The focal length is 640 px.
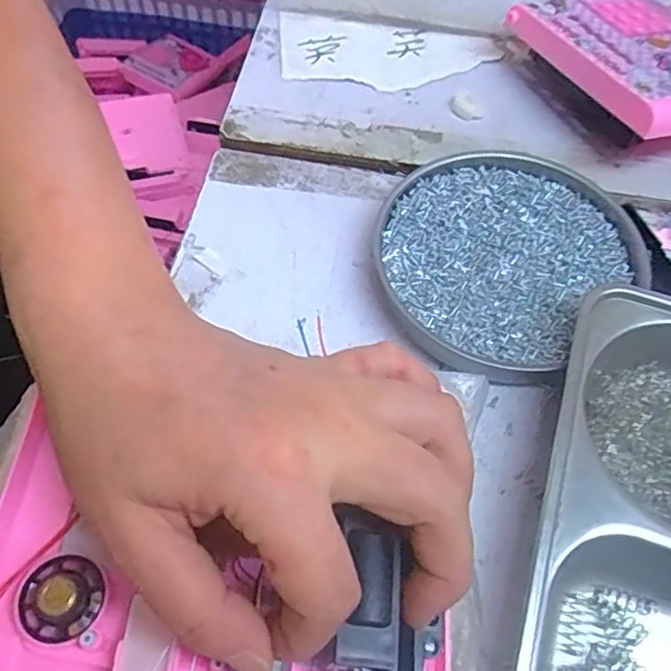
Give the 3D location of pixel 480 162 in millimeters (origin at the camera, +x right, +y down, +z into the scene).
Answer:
(82, -98, 362)

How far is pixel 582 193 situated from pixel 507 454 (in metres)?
0.157

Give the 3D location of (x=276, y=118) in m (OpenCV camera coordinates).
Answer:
(-0.036, -0.134, 0.394)

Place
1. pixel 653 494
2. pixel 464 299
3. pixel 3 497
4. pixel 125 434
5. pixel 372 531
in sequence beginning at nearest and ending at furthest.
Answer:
pixel 125 434
pixel 372 531
pixel 3 497
pixel 653 494
pixel 464 299

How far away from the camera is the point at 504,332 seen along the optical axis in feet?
1.036

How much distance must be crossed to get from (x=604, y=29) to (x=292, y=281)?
0.819 ft

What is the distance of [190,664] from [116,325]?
0.117 meters

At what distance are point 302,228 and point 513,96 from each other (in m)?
0.170

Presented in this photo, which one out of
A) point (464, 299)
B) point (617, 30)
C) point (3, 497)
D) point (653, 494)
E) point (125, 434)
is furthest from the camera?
point (617, 30)

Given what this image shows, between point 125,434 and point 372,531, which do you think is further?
point 372,531

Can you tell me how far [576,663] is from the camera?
24.8 cm

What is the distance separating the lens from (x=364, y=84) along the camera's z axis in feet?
1.362

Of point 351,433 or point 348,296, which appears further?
point 348,296

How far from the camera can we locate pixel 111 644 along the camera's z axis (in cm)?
22.0

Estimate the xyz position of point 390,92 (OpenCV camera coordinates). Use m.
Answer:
(0.035, -0.156, 0.410)

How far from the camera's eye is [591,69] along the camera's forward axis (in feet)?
1.177

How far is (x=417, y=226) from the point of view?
345mm

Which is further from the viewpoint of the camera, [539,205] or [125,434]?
[539,205]

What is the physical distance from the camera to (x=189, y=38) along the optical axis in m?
1.212

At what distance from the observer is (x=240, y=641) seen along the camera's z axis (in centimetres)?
18.5

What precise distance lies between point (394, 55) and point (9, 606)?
0.383 meters

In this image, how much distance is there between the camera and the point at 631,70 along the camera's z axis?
14.22 inches

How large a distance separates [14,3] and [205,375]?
0.202m
